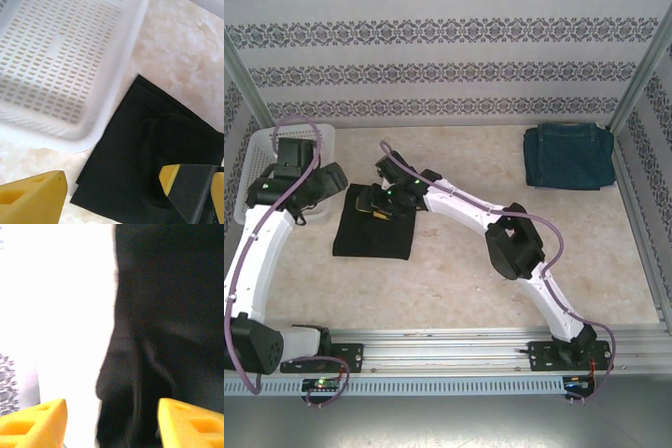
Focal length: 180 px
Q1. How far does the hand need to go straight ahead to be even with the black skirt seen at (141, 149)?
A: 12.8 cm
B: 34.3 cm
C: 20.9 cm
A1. C: 20.9 cm

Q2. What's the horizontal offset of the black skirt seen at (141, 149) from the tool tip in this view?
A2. 0.4 cm to the right

